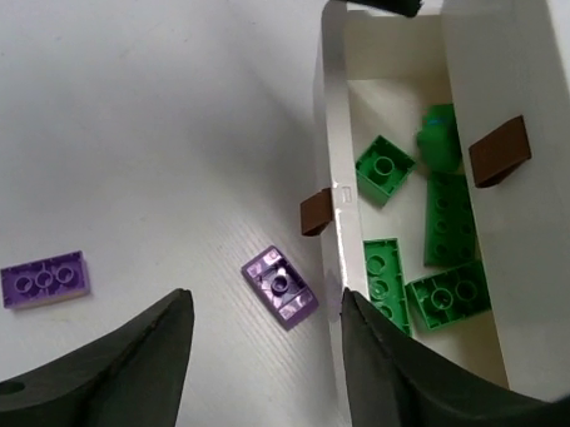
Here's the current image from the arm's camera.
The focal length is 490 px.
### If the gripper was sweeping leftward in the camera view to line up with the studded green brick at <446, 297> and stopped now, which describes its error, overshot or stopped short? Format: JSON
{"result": "overshot"}

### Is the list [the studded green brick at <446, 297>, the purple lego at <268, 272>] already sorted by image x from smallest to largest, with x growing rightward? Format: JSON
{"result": "no"}

